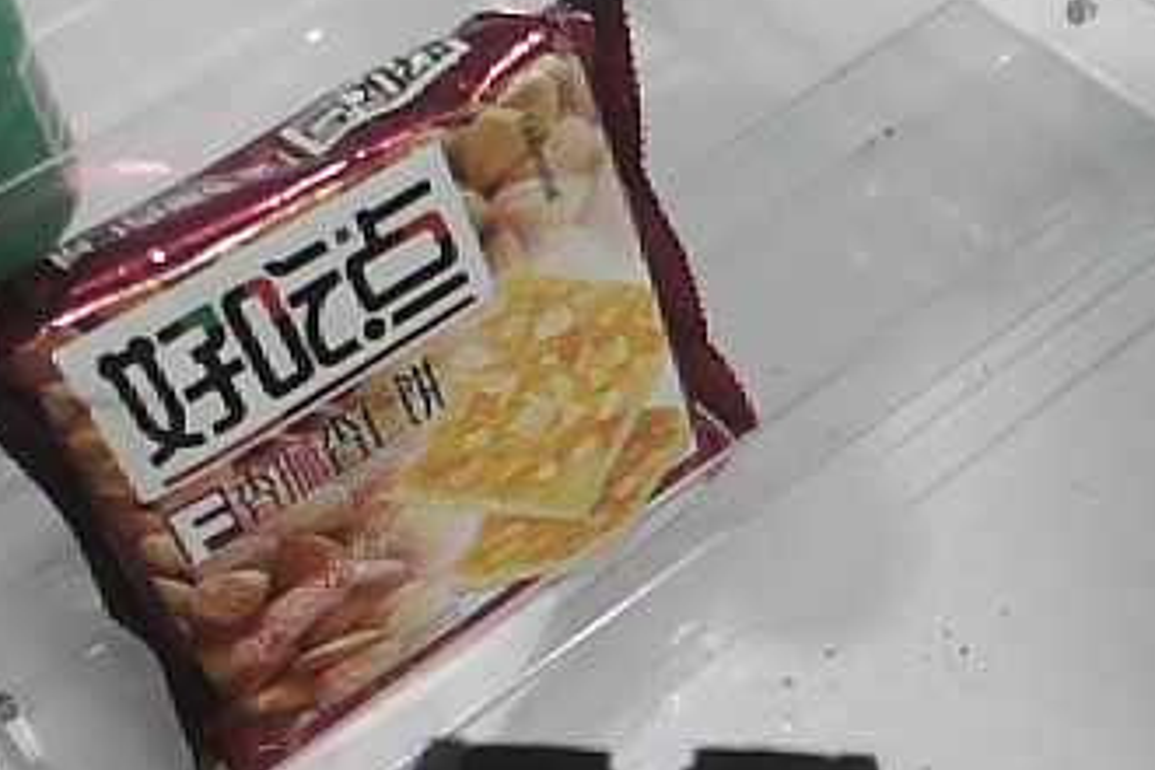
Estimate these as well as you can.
the dark snack bag at pixel <376, 383> breadth (cm): 13.4
the dark snack bag at pixel <376, 383> z distance from camera (cm): 33.2
